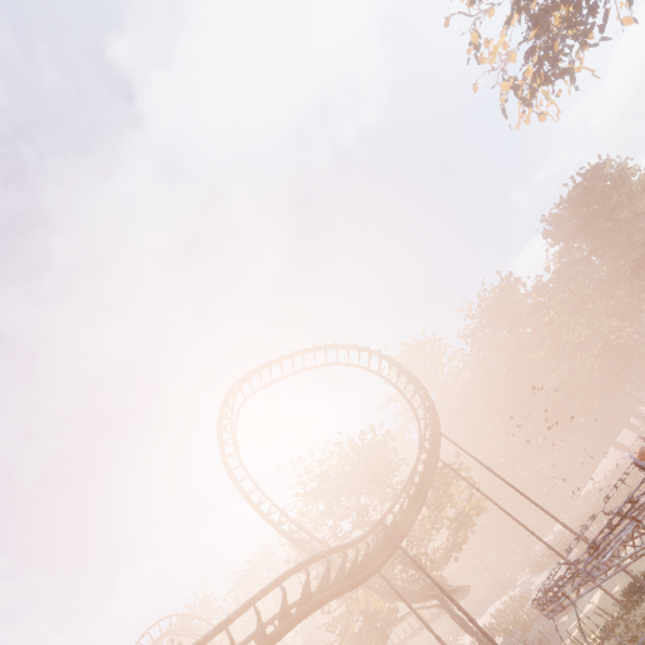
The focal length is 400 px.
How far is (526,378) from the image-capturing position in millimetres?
62368

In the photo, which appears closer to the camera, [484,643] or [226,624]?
[226,624]

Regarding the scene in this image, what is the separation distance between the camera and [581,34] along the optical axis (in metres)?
26.2

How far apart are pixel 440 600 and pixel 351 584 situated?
17.5 metres

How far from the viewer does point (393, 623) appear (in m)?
26.0

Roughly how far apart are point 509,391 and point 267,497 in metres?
51.0

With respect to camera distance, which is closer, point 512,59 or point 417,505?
point 417,505

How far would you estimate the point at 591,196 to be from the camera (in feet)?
185

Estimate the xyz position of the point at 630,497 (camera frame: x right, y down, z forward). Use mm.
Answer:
(5134, 2963, 6514)

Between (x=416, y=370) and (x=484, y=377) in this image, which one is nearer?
(x=484, y=377)

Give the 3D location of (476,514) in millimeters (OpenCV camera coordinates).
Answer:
(11888, 14964, 29928)

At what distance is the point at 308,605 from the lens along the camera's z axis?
12675 mm

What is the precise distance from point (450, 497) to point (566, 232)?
216 ft

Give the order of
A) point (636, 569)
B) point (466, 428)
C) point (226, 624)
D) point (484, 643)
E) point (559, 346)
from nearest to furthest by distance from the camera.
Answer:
point (226, 624) < point (636, 569) < point (484, 643) < point (559, 346) < point (466, 428)

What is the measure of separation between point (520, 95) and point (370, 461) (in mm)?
29473

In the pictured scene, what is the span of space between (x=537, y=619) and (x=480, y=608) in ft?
80.7

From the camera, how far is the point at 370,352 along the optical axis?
27.6 meters

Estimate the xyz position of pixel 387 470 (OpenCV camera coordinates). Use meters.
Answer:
(5.16, 11.90, 30.93)

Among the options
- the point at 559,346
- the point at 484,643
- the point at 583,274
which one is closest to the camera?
the point at 484,643

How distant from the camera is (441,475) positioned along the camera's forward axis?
2717cm

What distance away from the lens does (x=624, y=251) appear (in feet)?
199

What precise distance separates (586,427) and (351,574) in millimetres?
59319

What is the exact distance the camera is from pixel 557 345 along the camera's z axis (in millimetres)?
65107
